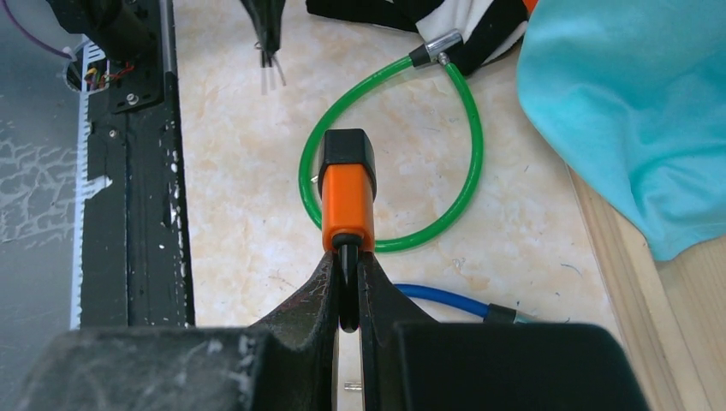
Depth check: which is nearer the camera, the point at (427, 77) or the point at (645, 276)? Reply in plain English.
The point at (645, 276).
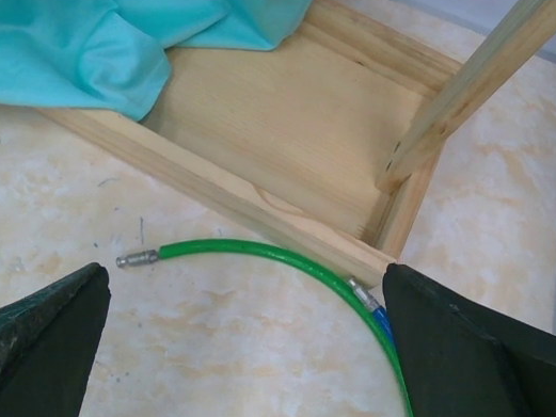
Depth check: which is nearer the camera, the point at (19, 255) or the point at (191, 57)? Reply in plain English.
The point at (19, 255).
